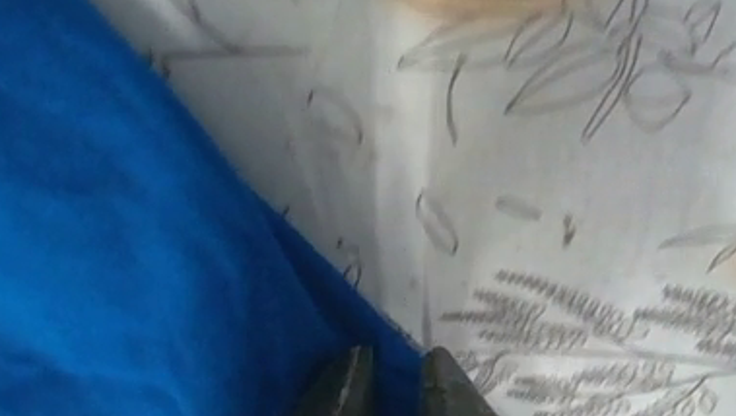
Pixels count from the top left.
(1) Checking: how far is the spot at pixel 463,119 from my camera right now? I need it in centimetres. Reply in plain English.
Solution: Measured from the camera, the spot at pixel 463,119 is 12.8 centimetres away.
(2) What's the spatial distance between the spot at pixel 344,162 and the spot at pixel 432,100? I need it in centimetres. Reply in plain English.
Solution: The segment joining the spot at pixel 344,162 and the spot at pixel 432,100 has a length of 1.8 centimetres.
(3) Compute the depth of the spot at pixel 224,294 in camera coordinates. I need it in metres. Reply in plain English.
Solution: In this image, the depth of the spot at pixel 224,294 is roughly 0.137 metres.
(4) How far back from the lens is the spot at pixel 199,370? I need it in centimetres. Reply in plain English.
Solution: From where the picture was taken, the spot at pixel 199,370 is about 14.2 centimetres away.
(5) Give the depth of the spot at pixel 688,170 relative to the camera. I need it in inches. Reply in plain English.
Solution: The spot at pixel 688,170 appears at a camera distance of 5.0 inches.
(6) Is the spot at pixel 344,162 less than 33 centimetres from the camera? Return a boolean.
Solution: True
